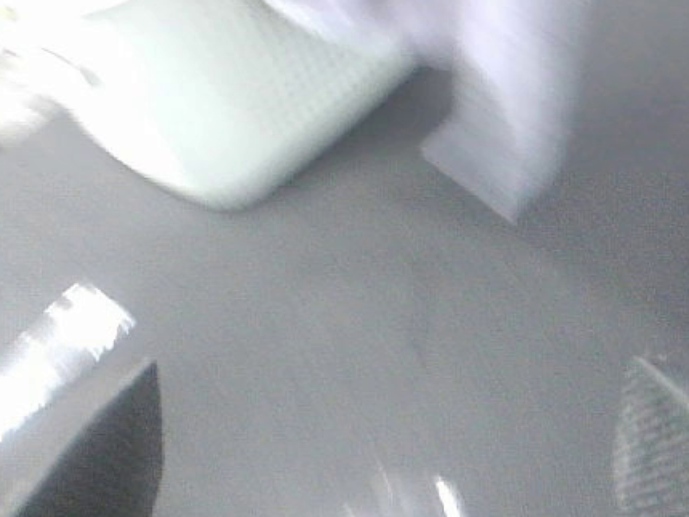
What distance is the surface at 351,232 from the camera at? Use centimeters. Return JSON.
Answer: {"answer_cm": 57.9}
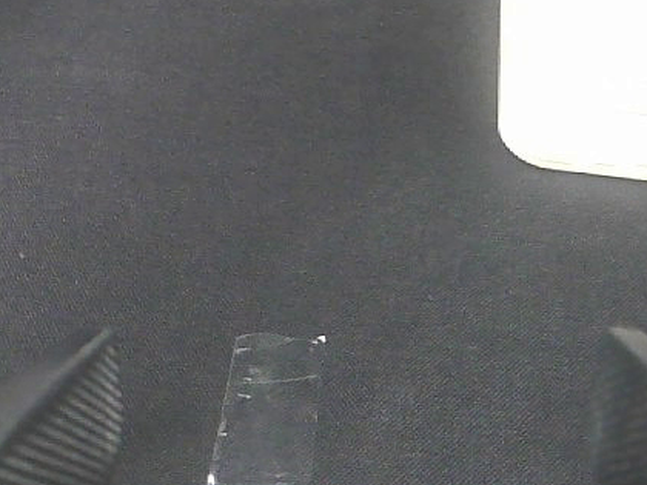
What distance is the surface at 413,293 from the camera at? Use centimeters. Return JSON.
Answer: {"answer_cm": 40.3}
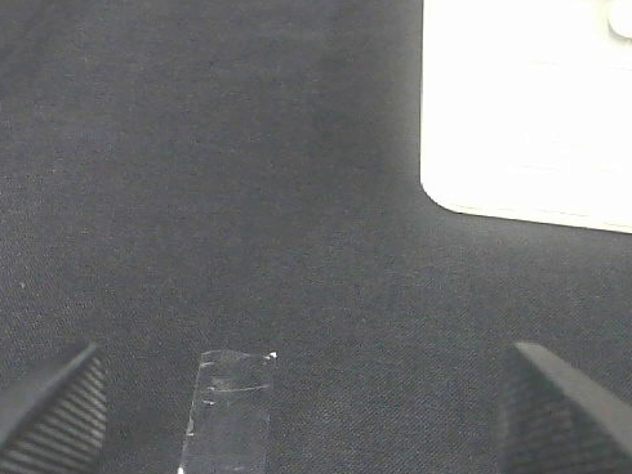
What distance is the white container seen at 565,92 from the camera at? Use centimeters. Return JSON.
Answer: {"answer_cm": 35.6}
